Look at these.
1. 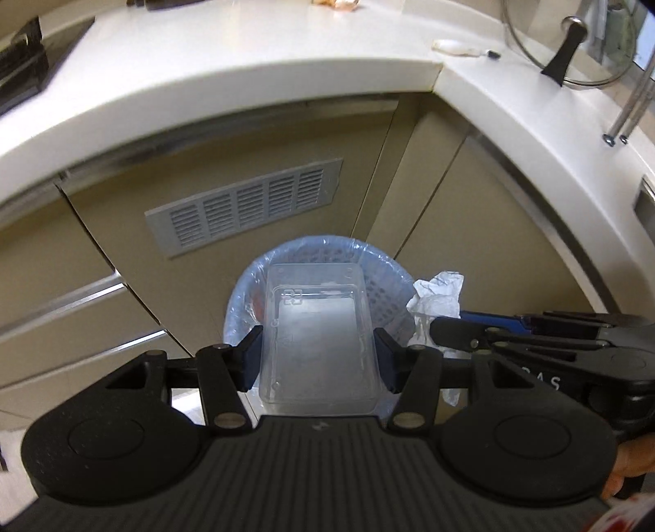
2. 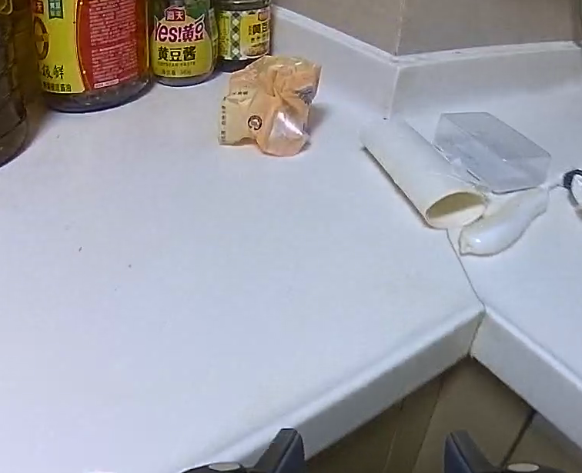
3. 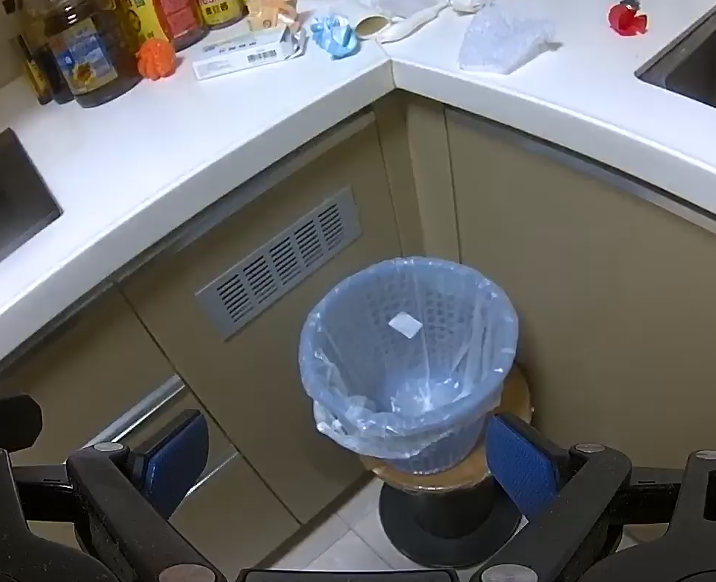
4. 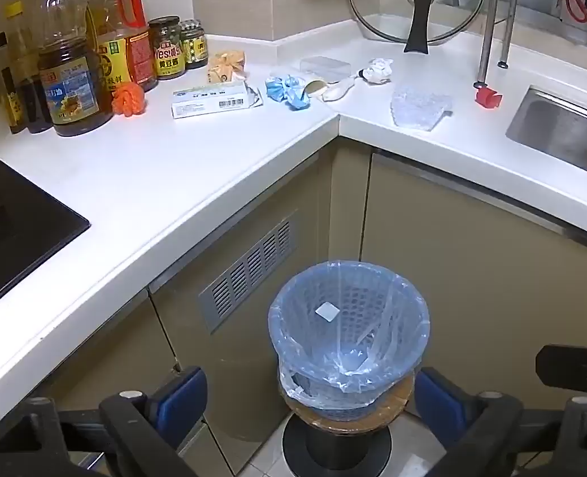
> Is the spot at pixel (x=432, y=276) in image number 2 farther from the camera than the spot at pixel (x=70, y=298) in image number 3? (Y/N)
N
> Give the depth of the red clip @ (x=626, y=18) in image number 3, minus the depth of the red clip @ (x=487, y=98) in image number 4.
-13.6 centimetres
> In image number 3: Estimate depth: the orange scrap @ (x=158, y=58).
68.6 centimetres
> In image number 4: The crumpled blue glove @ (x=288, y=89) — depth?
63.7 centimetres
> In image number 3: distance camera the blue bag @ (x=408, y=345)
76.3 centimetres
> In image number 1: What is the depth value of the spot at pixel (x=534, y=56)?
49.7 centimetres
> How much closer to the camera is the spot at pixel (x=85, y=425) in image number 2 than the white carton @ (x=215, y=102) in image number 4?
39.2 centimetres
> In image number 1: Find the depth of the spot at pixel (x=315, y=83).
21.7 centimetres
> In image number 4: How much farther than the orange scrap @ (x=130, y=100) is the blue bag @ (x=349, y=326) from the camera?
13.2 centimetres
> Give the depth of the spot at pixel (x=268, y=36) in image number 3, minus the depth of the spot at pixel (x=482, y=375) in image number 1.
57.1 centimetres
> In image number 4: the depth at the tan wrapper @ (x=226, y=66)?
70.3 centimetres
